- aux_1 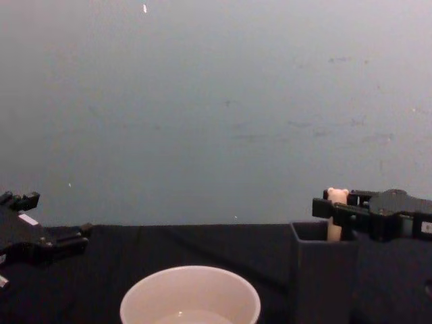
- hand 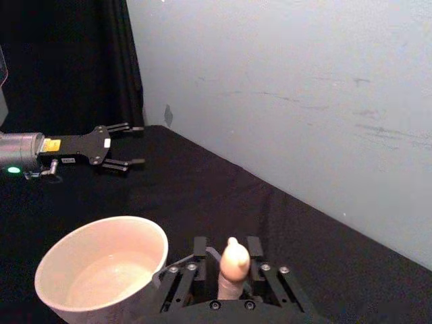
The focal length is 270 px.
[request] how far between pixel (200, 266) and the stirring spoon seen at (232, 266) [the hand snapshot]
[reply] That's roughly 1.8 centimeters.
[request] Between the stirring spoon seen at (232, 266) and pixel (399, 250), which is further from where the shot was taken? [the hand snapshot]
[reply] Pixel (399, 250), I'd say.
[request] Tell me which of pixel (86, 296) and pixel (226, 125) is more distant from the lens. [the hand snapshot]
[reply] I'd go with pixel (226, 125).
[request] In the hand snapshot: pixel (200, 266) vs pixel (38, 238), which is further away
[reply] Pixel (38, 238) is more distant.
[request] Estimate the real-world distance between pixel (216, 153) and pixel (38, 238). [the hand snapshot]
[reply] approx 42.6 centimeters
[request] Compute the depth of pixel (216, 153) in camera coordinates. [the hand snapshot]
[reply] It's 70.3 centimeters away.
